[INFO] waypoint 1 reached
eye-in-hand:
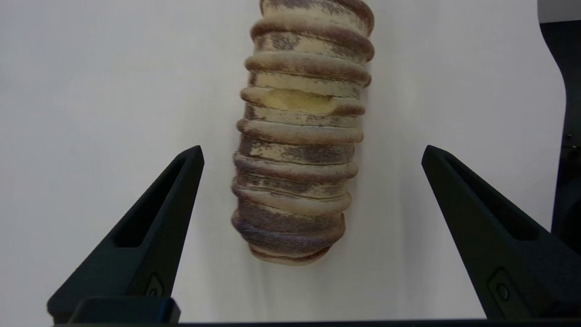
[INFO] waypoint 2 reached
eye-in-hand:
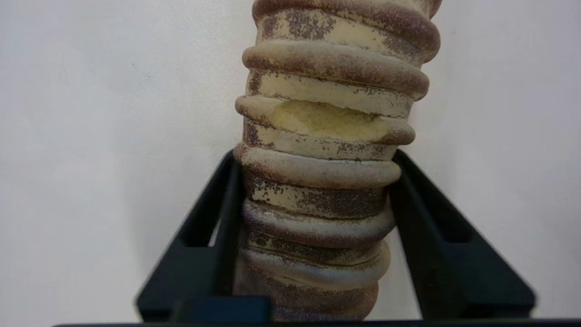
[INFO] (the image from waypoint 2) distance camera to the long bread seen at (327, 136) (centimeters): 9.0
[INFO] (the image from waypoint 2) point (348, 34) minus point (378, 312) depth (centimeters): -7.7
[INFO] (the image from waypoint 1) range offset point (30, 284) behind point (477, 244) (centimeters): 11.5
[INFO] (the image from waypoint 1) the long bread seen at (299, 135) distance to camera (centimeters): 13.6
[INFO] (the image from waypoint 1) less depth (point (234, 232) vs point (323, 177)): point (323, 177)
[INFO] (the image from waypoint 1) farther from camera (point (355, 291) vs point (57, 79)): point (355, 291)
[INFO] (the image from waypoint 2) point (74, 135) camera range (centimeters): 12.5
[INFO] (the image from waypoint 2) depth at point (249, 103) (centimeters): 9.4
